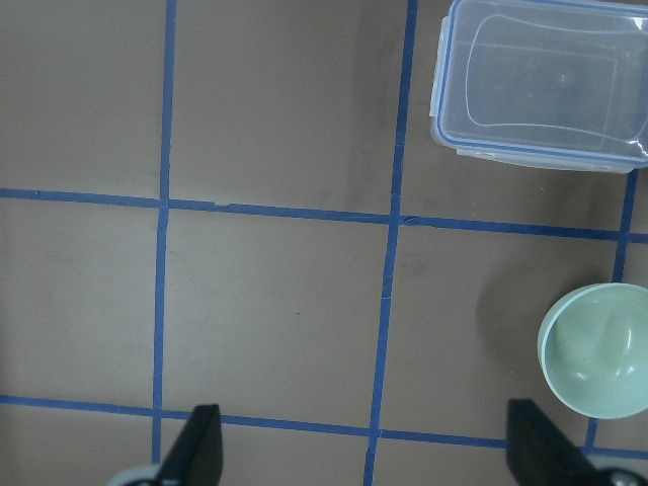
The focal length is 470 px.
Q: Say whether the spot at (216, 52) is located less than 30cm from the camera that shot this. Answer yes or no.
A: no
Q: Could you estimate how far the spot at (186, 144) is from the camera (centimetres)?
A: Looking through the camera, the spot at (186, 144) is about 49.1cm away.
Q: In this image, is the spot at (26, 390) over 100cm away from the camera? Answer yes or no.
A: no
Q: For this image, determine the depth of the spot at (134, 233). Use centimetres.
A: Looking through the camera, the spot at (134, 233) is about 50.6cm away.
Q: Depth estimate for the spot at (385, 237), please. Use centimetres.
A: The depth of the spot at (385, 237) is 49.5cm.
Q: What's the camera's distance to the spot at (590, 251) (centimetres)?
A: The camera sees the spot at (590, 251) at a depth of 48.7cm.
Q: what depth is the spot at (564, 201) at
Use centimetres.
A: The camera is separated from the spot at (564, 201) by 48.2cm.
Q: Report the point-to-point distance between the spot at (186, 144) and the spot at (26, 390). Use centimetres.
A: The actual distance between the spot at (186, 144) and the spot at (26, 390) is close to 33.9cm.
